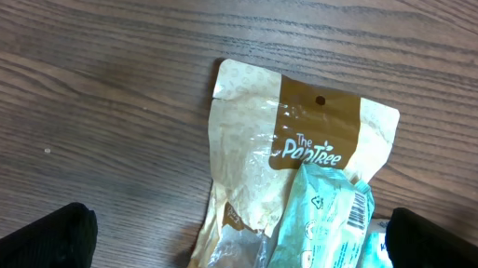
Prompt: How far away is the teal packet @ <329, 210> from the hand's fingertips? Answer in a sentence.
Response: Right now, the teal packet @ <329, 210> is 126 millimeters from the gripper tips.

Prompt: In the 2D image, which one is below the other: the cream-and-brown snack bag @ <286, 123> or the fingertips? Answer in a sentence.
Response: In the 2D image, the fingertips are below the cream-and-brown snack bag @ <286, 123>.

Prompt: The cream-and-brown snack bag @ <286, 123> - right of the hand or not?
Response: yes

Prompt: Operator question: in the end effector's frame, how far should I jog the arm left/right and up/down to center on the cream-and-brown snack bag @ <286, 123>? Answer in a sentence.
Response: The alignment correction needed for the cream-and-brown snack bag @ <286, 123> in the gripper frame is 32 millimeters to the right and 21 millimeters down.

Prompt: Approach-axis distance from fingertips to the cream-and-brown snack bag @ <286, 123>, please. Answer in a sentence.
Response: Projected onto the approach axis, the distance from the fingertips to the cream-and-brown snack bag @ <286, 123> comes to 107 millimeters.

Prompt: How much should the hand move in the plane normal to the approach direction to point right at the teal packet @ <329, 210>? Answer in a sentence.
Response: To line the gripper up with the teal packet @ <329, 210> in its own frame, it should move 61 millimeters to the right and 74 millimeters down.

